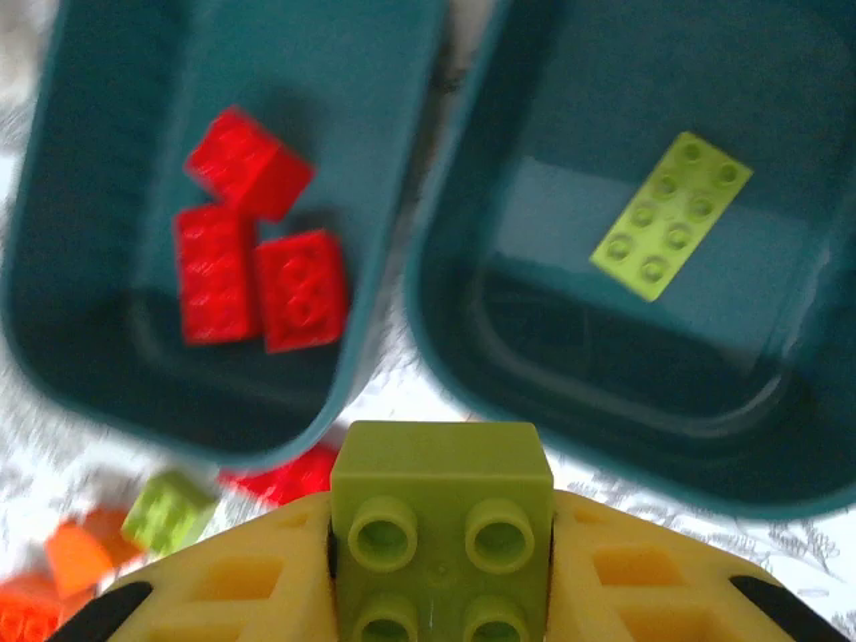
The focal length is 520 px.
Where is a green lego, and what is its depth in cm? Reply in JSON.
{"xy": [442, 504], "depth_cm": 7.4}
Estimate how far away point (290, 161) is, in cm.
23.5
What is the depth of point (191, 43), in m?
0.27
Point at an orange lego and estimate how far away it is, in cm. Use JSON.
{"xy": [84, 551], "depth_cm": 24.7}
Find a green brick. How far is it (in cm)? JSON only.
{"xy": [170, 514], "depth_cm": 25.0}
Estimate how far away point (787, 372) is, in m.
0.20
